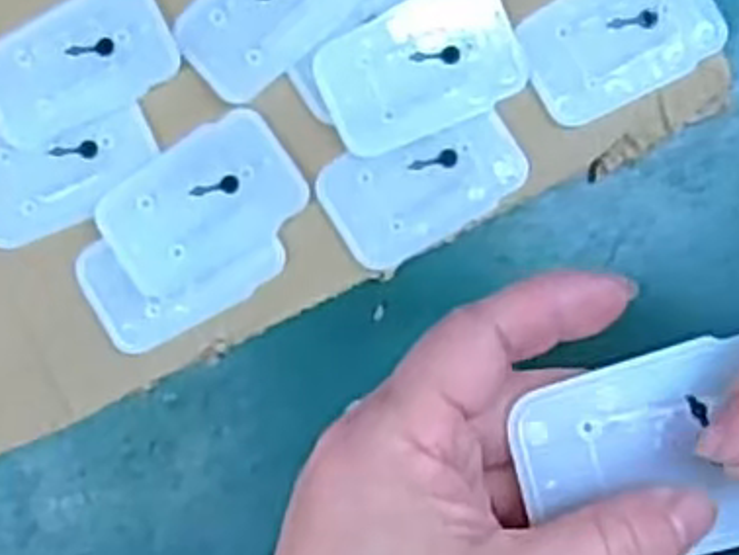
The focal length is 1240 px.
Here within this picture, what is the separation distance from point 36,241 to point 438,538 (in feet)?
0.805

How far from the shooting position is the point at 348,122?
43.9 centimetres

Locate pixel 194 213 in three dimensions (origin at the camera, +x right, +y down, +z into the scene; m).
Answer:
(-0.062, -0.023, 0.440)

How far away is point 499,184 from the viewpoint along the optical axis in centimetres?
44.5

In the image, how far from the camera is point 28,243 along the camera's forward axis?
17.58 inches

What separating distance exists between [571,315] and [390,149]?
0.564ft

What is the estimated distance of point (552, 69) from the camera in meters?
0.440

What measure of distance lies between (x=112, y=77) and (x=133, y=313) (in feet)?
0.279

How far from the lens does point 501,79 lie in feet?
1.439

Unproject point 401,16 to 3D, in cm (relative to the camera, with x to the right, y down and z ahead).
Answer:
(1.1, -9.3, 43.6)

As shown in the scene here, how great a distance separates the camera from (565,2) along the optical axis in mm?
441

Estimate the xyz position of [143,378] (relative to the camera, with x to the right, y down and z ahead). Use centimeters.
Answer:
(-8.2, 3.6, 45.1)

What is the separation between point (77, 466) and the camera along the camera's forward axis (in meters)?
0.457

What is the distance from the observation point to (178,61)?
1.440ft

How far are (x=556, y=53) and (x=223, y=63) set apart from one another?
0.119 m

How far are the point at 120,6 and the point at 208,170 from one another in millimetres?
67

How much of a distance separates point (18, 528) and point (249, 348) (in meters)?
0.108

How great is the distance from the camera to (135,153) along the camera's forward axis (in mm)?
444
